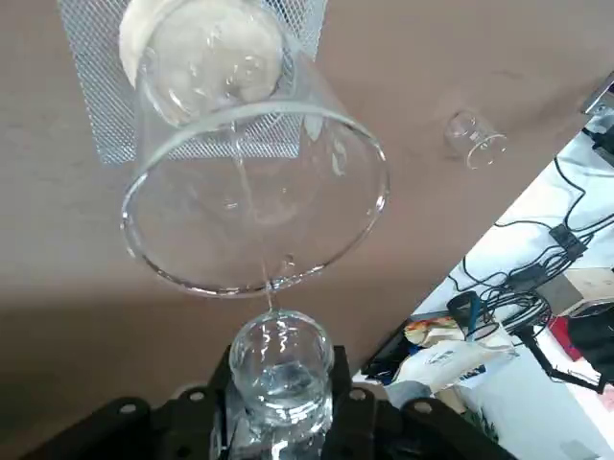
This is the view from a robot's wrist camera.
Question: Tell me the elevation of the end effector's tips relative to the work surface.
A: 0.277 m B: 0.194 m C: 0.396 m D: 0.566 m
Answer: A

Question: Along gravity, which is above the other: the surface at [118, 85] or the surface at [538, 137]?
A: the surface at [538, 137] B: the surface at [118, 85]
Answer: B

